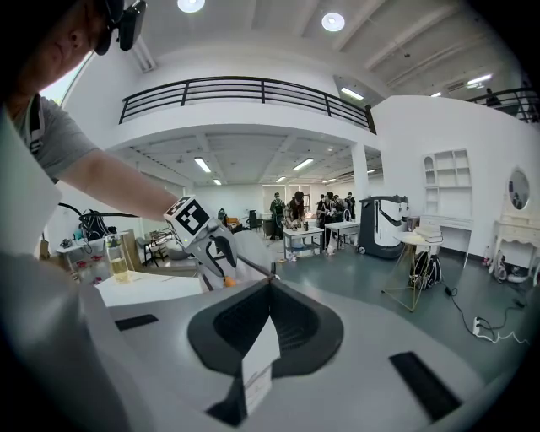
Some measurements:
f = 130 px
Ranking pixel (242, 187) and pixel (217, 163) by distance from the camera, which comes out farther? pixel (242, 187)
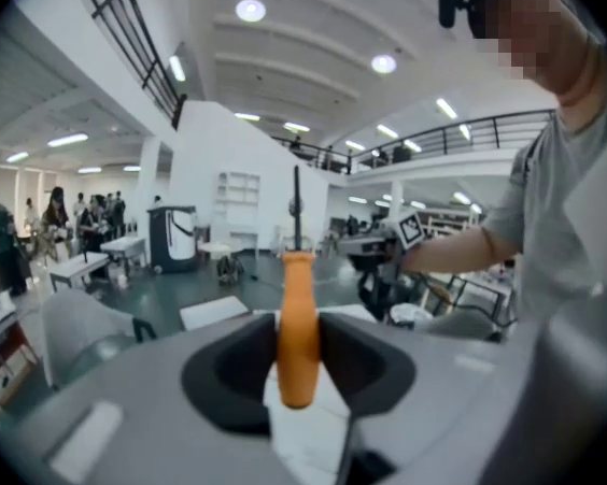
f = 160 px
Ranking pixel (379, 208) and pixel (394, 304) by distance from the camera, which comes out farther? pixel (379, 208)
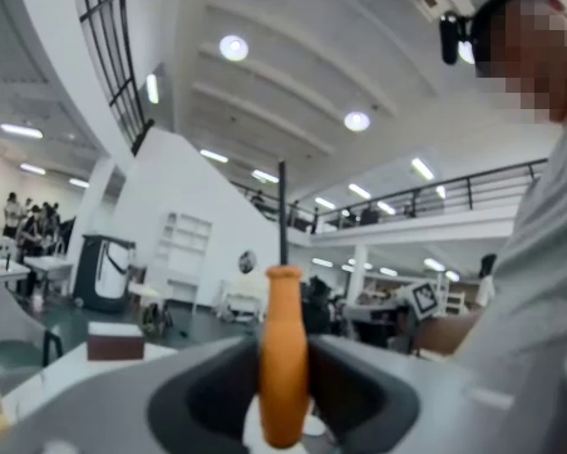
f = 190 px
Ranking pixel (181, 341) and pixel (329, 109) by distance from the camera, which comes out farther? pixel (329, 109)
